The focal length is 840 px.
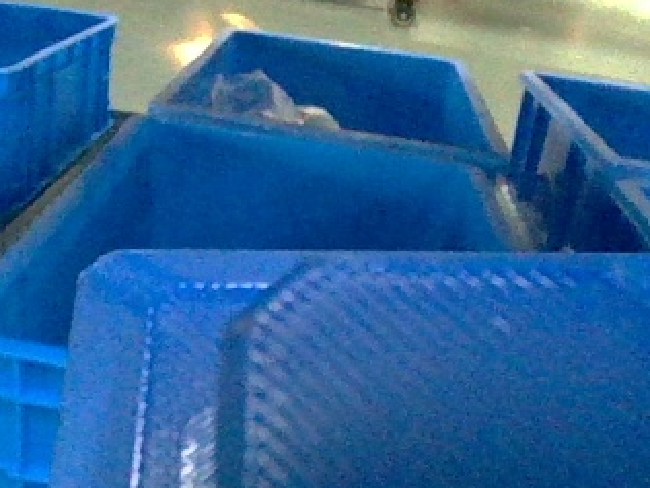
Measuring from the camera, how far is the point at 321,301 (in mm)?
97

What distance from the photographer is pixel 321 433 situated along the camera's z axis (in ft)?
0.276

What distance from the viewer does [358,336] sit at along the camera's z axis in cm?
9.4

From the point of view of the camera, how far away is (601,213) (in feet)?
2.651

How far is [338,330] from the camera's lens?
9.4cm

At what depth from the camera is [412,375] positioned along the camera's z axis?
0.092 m

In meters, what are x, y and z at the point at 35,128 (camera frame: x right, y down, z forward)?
(-0.334, -0.133, 0.941)

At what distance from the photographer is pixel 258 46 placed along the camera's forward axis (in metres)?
1.205

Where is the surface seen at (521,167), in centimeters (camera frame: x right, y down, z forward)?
(26.8, -10.4, 116.0)

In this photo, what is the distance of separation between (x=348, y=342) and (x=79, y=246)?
51.2 cm

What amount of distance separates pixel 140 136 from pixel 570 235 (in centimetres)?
46.3

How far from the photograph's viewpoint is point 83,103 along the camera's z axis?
43.53 inches

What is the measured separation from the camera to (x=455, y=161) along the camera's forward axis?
77.4 centimetres

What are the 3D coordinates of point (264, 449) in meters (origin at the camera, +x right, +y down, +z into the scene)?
(-0.006, 0.021, 0.082)

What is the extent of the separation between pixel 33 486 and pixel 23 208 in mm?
562
